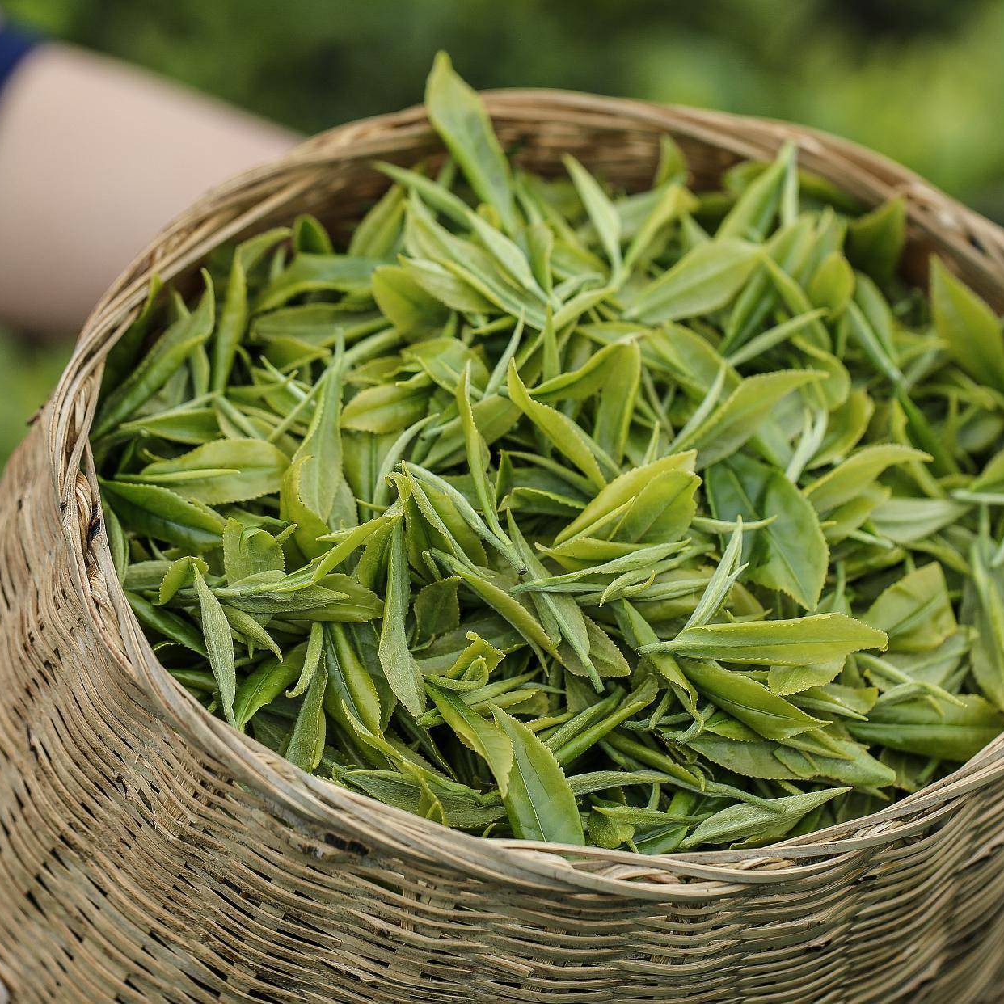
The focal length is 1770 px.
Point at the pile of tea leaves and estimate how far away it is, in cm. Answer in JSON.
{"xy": [590, 504], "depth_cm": 38.7}
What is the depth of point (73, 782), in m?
0.37
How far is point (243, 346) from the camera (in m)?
0.43
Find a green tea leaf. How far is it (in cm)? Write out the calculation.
Pixel: (778, 640)
Edge pixels: (648, 647), (887, 634)
Apparent span = sqrt((887 - 648)^2 + (647 - 634)^2) = 239 px
Real span ≈ 5.0 cm
Distance from the camera = focal length * real span / apparent span = 1770 * 5.0 / 239 = 37.0 cm
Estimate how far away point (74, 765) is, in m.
0.37
